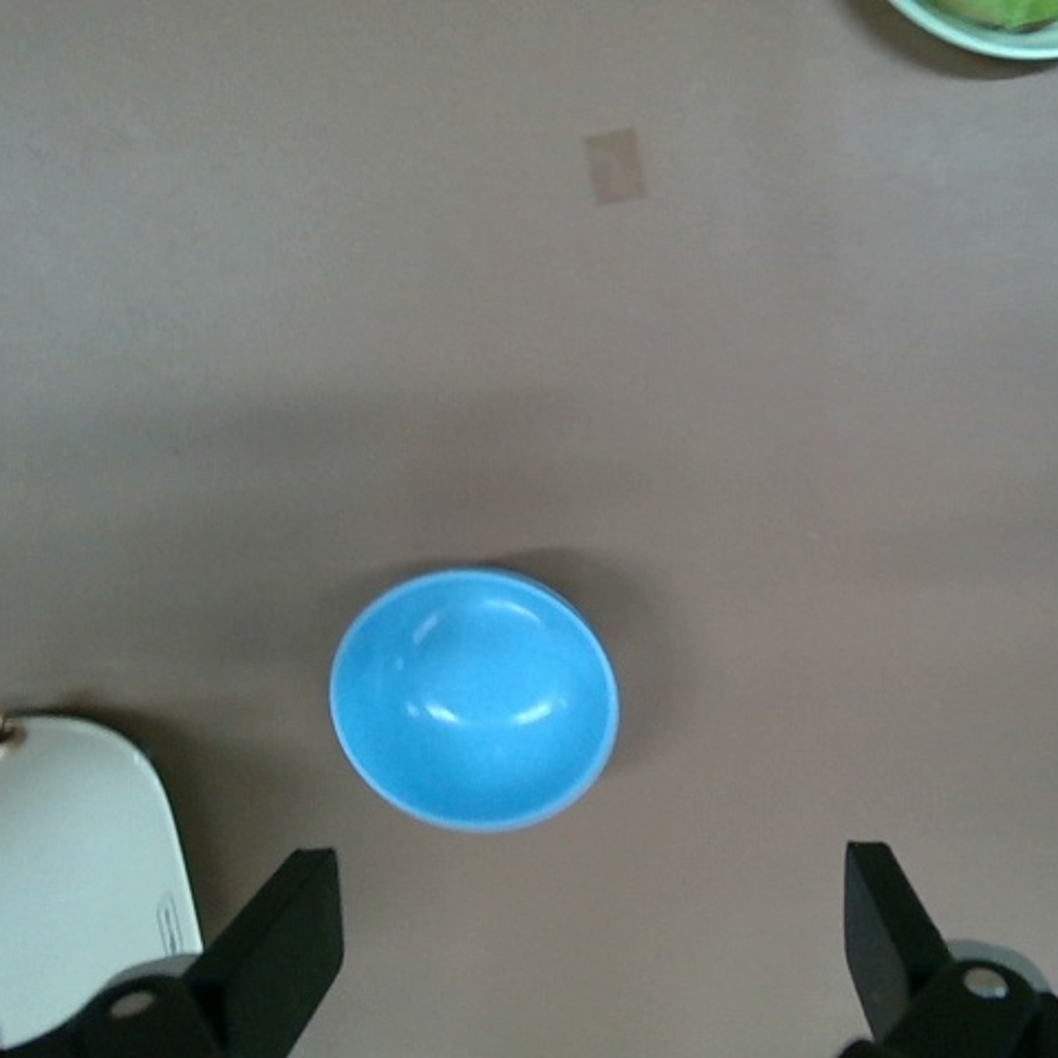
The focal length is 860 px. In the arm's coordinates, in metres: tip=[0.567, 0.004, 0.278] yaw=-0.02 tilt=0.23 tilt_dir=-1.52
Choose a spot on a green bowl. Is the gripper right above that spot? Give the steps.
Green bowl: pixel (1008, 45)
Spot straight below the gripper: (618, 490)
Offset right in the image ≈ 0.169 m
Offset up in the image ≈ 0.193 m
Image right, in the arm's axes = (cos(yaw), sin(yaw)) = (cos(-0.02), sin(-0.02)) = (1.000, -0.020)
Image up, in the arm's axes = (-sin(yaw), cos(yaw)) = (0.020, 1.000)
Move = offset right × image right + offset up × image up = 0.169 × (1.000, -0.020) + 0.193 × (0.020, 1.000) = (0.173, 0.190) m
New position = tip + move = (0.567, 0.004) + (0.173, 0.190) = (0.740, 0.194) m
Distance to move = √(0.173² + 0.190²) = 0.257 m
Lined up (within 0.02 m)? 0.257 ≥ 0.02, so no
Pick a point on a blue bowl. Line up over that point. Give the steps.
Blue bowl: pixel (474, 695)
Spot straight below the gripper: (618, 490)
Offset right in the image ≈ -0.079 m
Offset up in the image ≈ -0.106 m
Image right, in the arm's axes = (cos(yaw), sin(yaw)) = (cos(-0.02), sin(-0.02)) = (1.000, -0.020)
Image up, in the arm's axes = (-sin(yaw), cos(yaw)) = (0.020, 1.000)
Move = offset right × image right + offset up × image up = -0.079 × (1.000, -0.020) + (-0.106) × (0.020, 1.000) = (-0.081, -0.104) m
New position = tip + move = (0.567, 0.004) + (-0.081, -0.104) = (0.486, -0.100) m
Distance to move = √((-0.081)² + (-0.104)²) = 0.132 m
Already lined up (within 0.02 m)? 0.132 ≥ 0.02, so no
